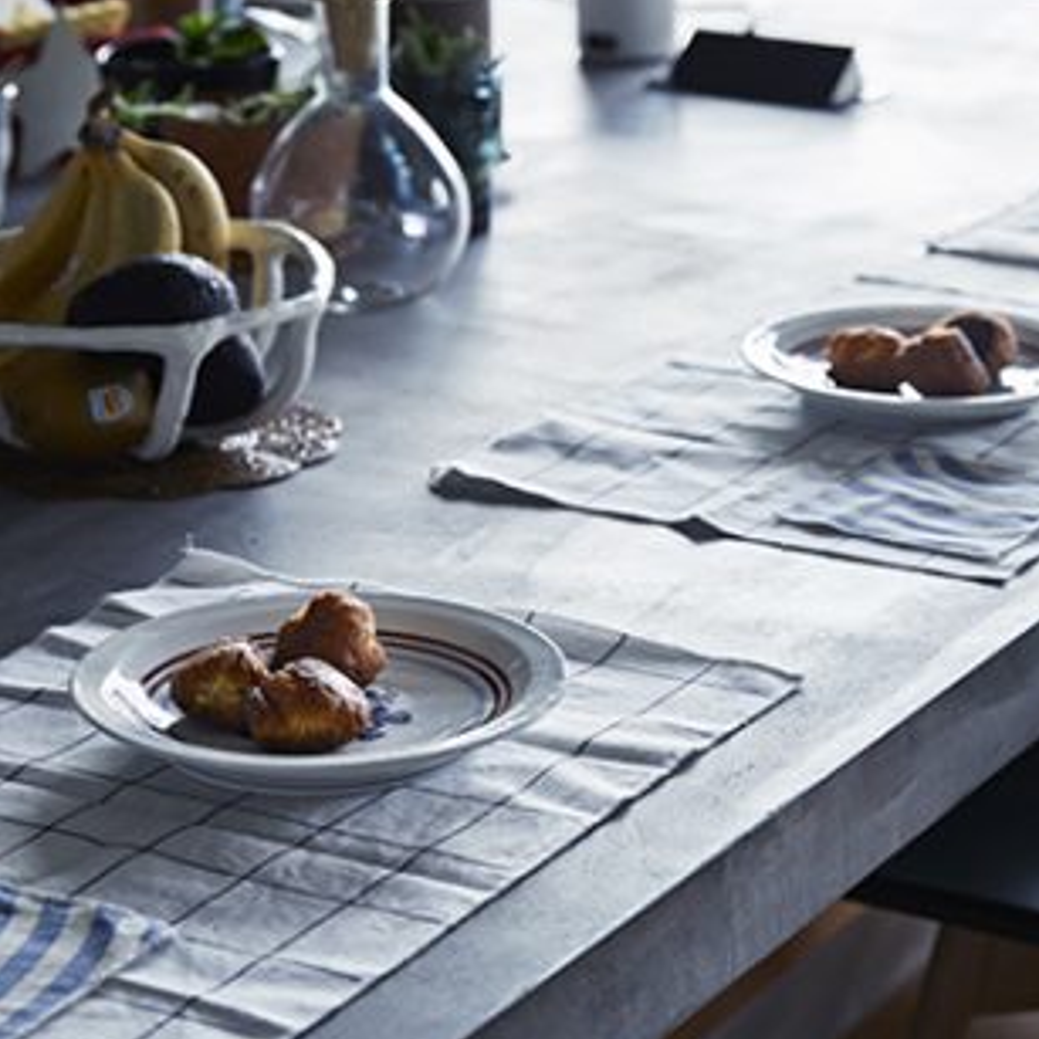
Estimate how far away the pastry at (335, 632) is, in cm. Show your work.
Edges: (270, 660), (386, 659)
Physical size: about 4.9 cm
Apparent size = sqrt((386 - 270)^2 + (660 - 659)^2) = 116 px
Focal length: about 3020 px
Distance from the camera = focal length * physical size / apparent size = 3020 * 4.9 / 116 = 127.6 cm
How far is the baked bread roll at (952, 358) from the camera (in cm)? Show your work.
Edges: (897, 368), (989, 368)
Physical size: about 5.3 cm
Apparent size = 989 - 897 = 92 px
Distance from the camera = focal length * physical size / apparent size = 3020 * 5.3 / 92 = 174.0 cm
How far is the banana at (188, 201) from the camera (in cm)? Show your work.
Edges: (143, 135), (222, 269)
Physical size: about 8.7 cm
Apparent size = sqrt((222 - 143)^2 + (269 - 135)^2) = 156 px
Distance from the camera = focal length * physical size / apparent size = 3020 * 8.7 / 156 = 168.4 cm
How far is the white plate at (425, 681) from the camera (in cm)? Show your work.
Edges: (73, 669), (555, 703)
Physical size: about 20.4 cm
Apparent size = sqrt((555 - 73)^2 + (703 - 669)^2) = 483 px
Distance from the camera = focal length * physical size / apparent size = 3020 * 20.4 / 483 = 127.6 cm
